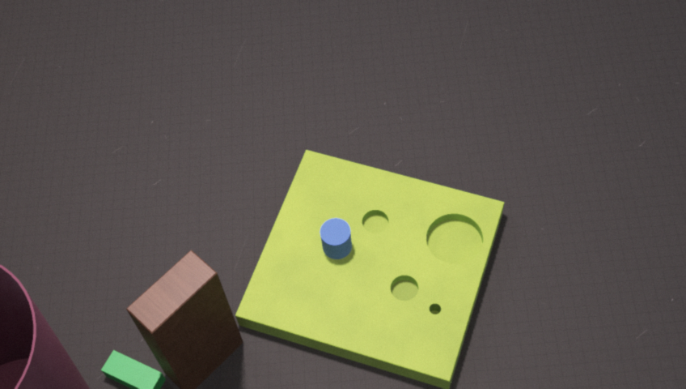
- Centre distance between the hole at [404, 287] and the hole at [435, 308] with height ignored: 3.1 cm
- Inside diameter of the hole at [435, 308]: 1.0 cm
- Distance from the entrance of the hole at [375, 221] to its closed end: 0.9 cm
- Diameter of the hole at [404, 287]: 2.4 cm
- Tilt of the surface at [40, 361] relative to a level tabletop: 88°
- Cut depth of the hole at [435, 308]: 1.5 cm
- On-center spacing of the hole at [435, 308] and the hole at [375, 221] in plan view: 9.6 cm
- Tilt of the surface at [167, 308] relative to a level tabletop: 0°
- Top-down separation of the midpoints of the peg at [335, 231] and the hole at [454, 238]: 10.0 cm
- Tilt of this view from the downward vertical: 31°
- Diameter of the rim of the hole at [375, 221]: 2.3 cm
